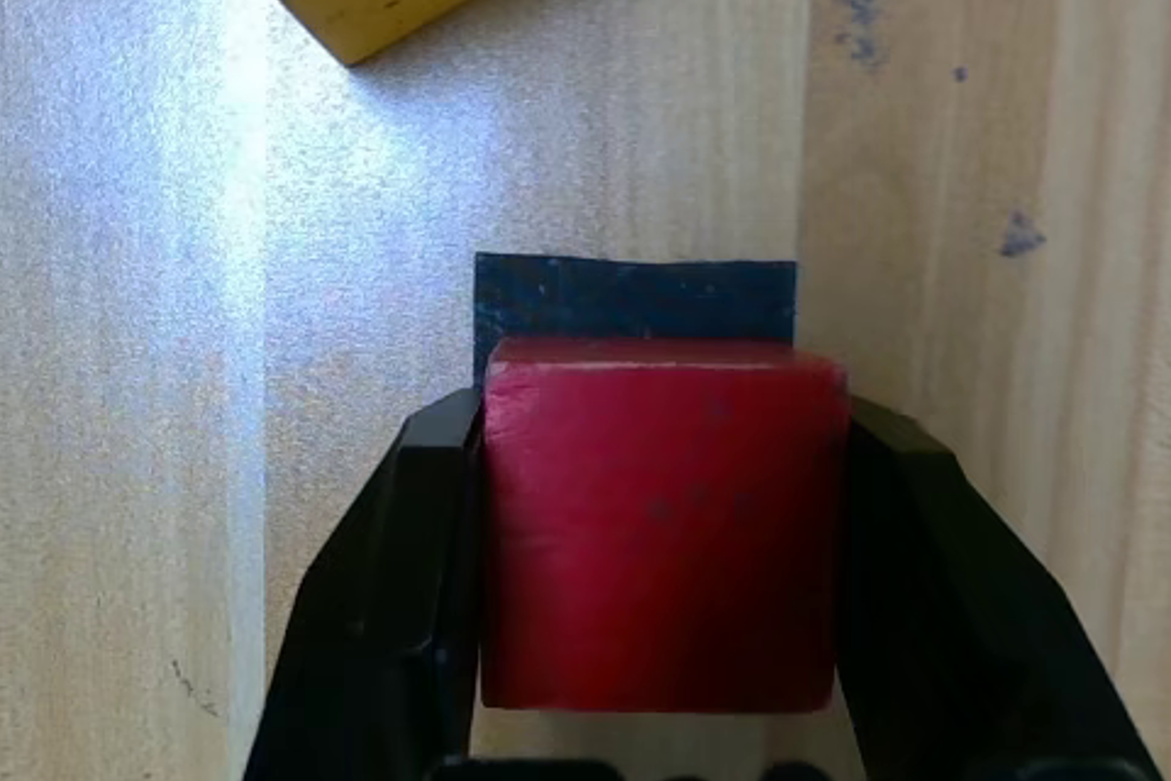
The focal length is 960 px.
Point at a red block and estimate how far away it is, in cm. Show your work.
Pixel: (662, 472)
Edge pixels: (491, 524), (835, 529)
Apparent size = sqrt((835 - 491)^2 + (529 - 524)^2) = 344 px
Real size ≈ 4.0 cm
Depth = focal length * real size / apparent size = 960 * 4.0 / 344 = 11.2 cm
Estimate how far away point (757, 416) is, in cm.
10.9
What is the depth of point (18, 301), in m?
0.147
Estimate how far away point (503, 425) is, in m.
0.109
